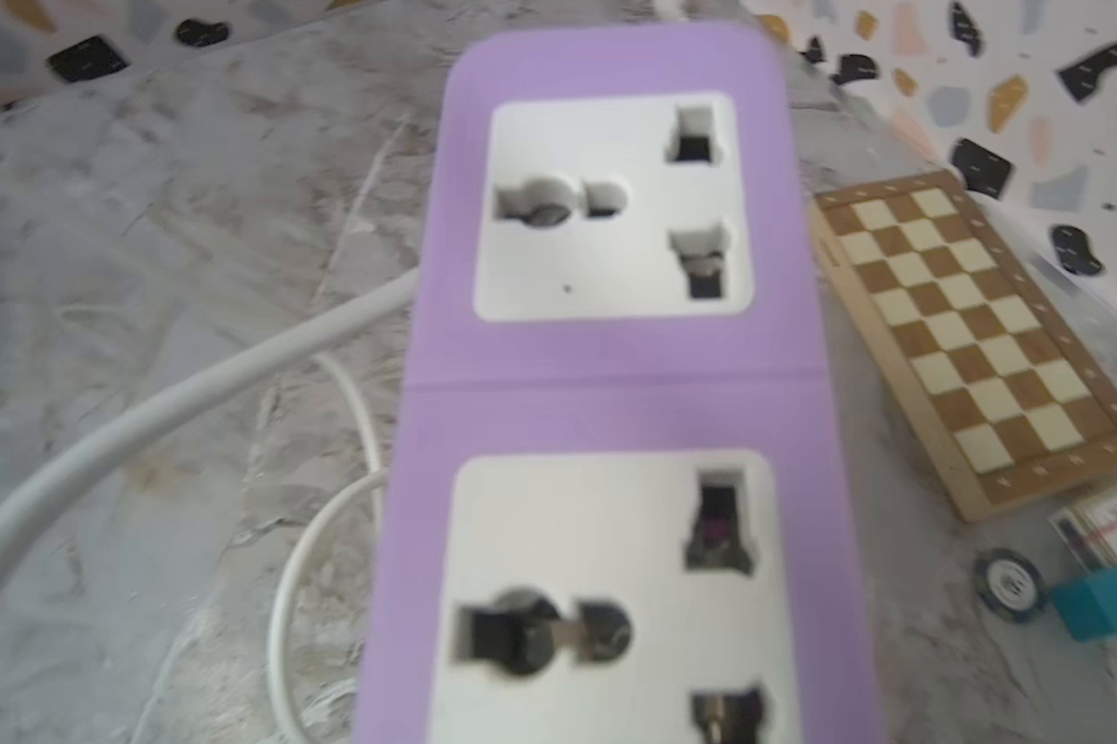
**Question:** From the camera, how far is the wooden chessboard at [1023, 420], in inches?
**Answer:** 13.6 inches

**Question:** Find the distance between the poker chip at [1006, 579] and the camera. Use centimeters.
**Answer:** 33.0 centimeters

